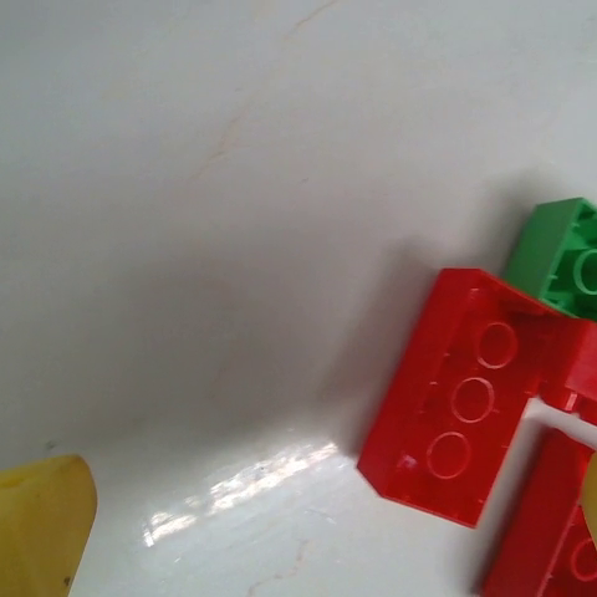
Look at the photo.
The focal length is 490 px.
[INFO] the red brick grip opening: 3.6 cm.
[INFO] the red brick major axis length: 6.2 cm.
